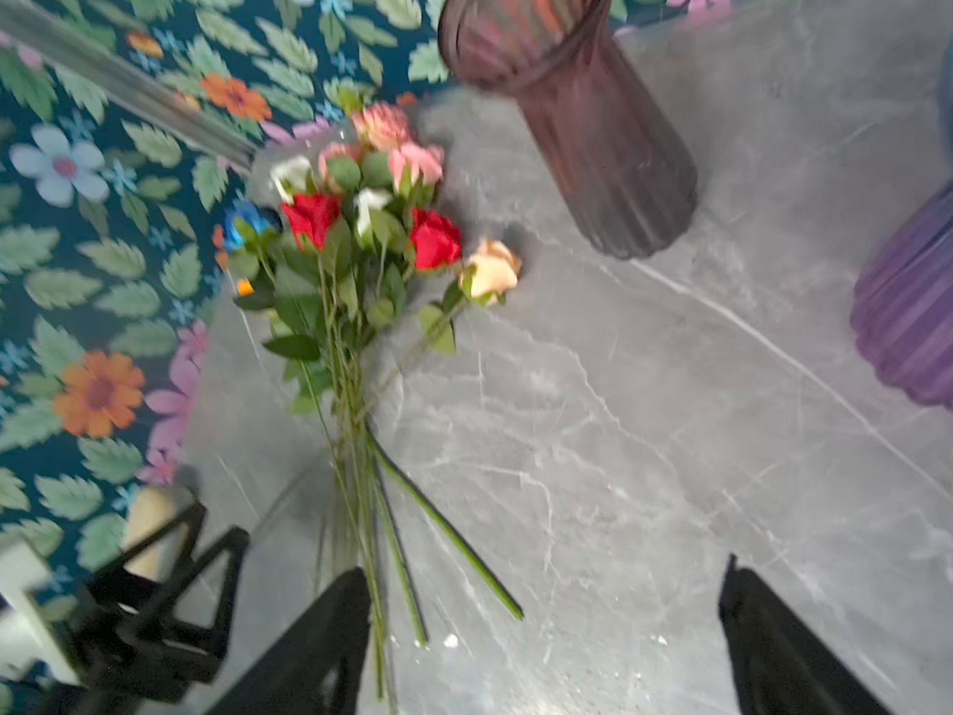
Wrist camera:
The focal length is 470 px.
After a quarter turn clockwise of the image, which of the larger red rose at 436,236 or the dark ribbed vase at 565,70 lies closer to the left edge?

The larger red rose.

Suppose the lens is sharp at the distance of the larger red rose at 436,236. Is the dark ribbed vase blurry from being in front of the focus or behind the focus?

In front of the focus.

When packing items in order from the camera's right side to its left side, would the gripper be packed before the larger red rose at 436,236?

Yes.

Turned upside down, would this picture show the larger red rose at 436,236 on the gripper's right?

Yes.

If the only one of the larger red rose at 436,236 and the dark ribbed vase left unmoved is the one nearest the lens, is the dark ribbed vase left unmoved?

Yes.

